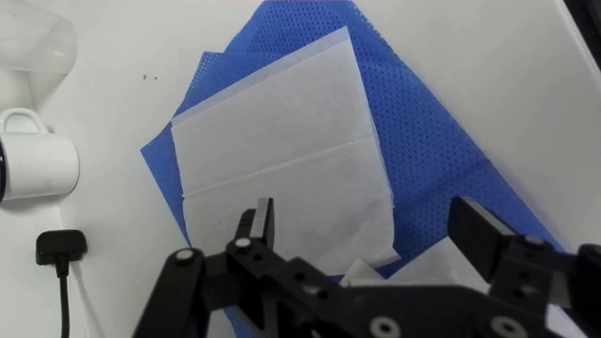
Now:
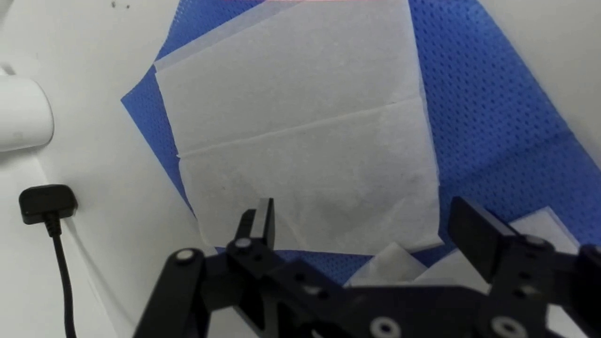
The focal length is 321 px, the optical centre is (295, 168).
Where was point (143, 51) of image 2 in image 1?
[164, 111]
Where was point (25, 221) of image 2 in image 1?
[38, 262]
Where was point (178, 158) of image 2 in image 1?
[183, 198]
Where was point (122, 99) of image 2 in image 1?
[141, 149]
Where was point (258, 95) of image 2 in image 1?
[251, 140]
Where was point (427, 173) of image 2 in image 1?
[383, 197]
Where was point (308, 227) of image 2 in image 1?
[290, 254]
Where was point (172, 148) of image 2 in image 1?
[178, 190]
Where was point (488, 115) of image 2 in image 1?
[425, 148]
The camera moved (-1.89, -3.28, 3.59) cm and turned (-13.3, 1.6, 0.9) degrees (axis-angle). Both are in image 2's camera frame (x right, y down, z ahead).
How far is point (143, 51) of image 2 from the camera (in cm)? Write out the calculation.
Same point in image 1: (164, 111)
Lens distortion: small
With the camera's turn undone = (164, 111) rotated by (13.3, -1.6, -0.9) degrees = (142, 30)
Shift in y = 30 - 51 = -21 px
Pixels from centre = 30 - 168 = -138 px
Depth = (focal length * move down - pixels from centre * move ahead) / shift = (321 * (-3.28) - (-138) * 3.59) / (-21) = (-1052.88 - (-495.42)) / (-21) = -557.46 / (-21) = 26.5 cm
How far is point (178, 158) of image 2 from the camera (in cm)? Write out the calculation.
Same point in image 1: (183, 198)
Lens distortion: small
With the camera's turn undone = (183, 198) rotated by (13.3, -1.6, -0.9) degrees = (172, 125)
Shift in y = 125 - 158 = -33 px
Pixels from centre = 125 - 168 = -43 px
Depth = (focal length * move down - pixels from centre * move ahead) / shift = (321 * (-3.28) - (-43) * 3.59) / (-33) = (-1052.88 - (-154.37)) / (-33) = -898.51 / (-33) = 27.2 cm
